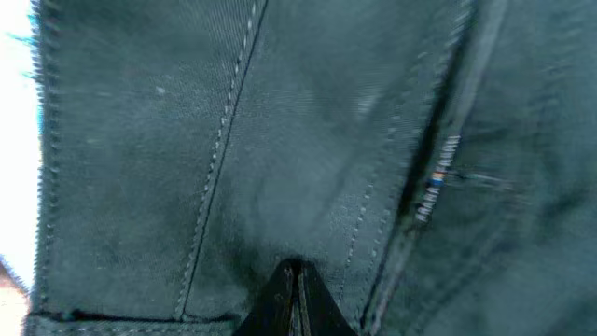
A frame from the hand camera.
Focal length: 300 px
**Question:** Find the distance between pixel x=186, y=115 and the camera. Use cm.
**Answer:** 9.3

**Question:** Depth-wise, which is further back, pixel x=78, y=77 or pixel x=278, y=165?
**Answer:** pixel x=278, y=165

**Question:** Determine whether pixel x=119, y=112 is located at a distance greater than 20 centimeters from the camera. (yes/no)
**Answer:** No.

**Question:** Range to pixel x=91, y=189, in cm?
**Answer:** 8.7

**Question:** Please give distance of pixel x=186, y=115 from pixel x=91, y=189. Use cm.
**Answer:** 3.4

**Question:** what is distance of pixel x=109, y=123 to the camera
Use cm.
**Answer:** 8.6

